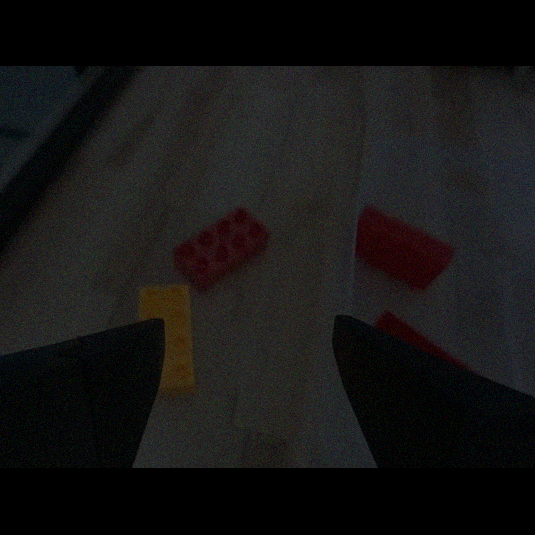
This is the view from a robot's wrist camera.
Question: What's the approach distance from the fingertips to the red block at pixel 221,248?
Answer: 144 millimeters

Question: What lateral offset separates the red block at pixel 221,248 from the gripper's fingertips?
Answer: left by 7 millimeters

